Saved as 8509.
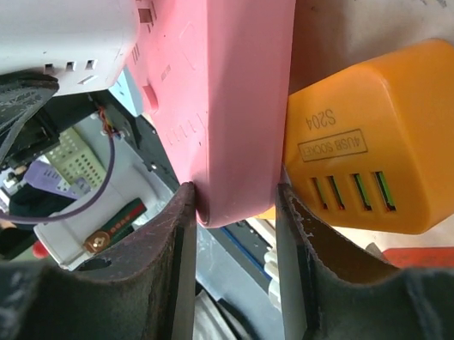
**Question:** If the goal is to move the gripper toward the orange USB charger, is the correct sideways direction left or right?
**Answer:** right

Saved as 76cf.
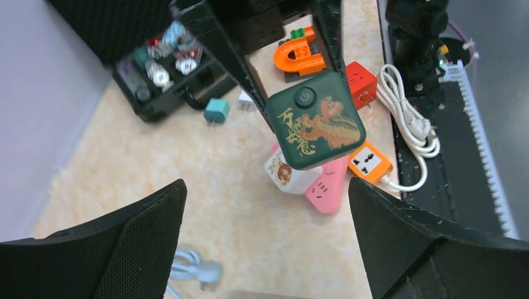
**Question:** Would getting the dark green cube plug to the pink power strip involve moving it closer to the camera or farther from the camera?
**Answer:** farther

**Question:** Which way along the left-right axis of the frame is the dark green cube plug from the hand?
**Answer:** right

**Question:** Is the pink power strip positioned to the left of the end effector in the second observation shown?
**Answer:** no

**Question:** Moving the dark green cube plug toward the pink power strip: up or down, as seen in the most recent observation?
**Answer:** down

